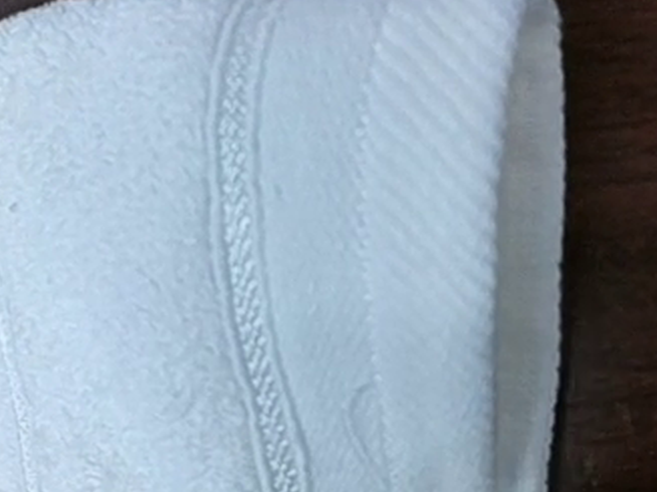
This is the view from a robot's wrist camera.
The range from the camera to the point at [199, 45] is 8.6 cm.
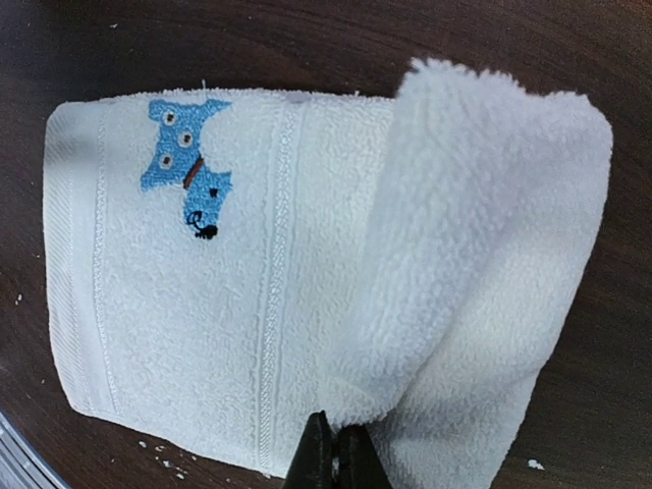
The range from the camera to the point at [367, 340] is 7.8 cm.
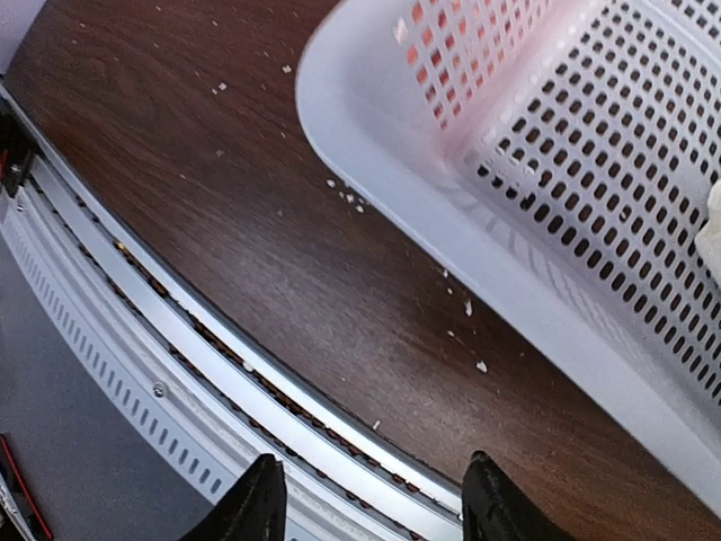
The range from the camera to the point at [96, 70] is 28.9 cm.
